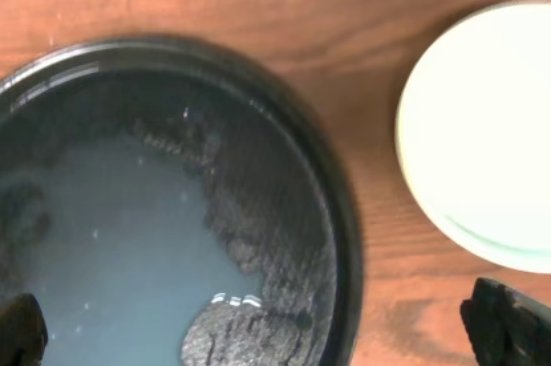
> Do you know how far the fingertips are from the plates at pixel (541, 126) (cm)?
31.8 centimetres
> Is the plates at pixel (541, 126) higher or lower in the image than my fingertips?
higher
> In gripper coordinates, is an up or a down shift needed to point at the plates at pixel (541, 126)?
down
